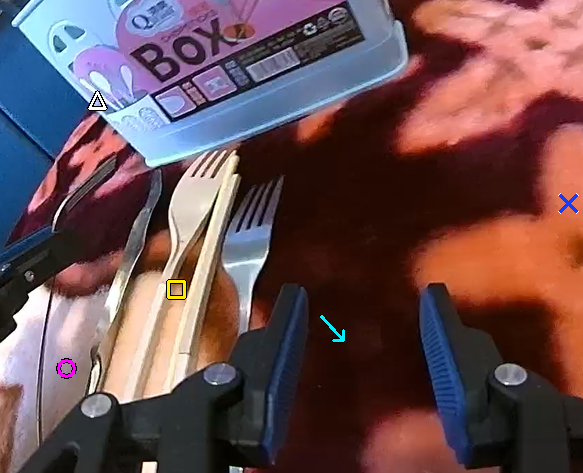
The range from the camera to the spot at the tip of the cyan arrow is 13.6 cm.
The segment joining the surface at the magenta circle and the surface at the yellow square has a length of 9.2 cm.
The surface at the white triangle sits 23.1 cm from the camera.
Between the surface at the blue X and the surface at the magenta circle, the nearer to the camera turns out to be the surface at the blue X.
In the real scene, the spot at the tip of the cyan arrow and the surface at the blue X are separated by 8.7 cm, point to point.
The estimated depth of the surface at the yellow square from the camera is 18.8 cm.
